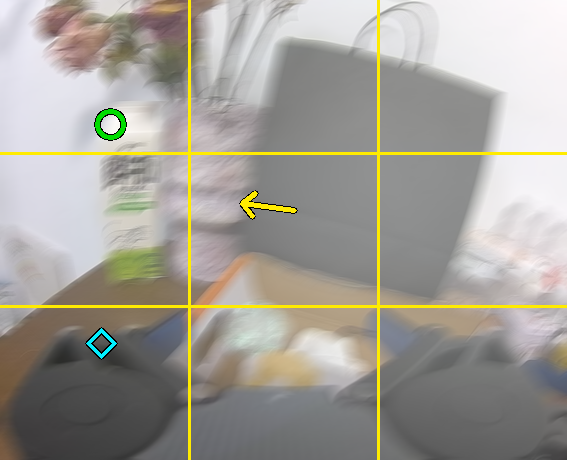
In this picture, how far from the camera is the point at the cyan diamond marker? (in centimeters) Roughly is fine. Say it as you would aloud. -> Eight centimetres
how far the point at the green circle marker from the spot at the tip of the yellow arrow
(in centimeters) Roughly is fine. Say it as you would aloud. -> Twenty centimetres
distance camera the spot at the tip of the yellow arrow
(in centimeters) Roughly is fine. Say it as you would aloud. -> Thirty-four centimetres
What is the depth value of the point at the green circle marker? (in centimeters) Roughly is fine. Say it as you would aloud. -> Twenty-seven centimetres
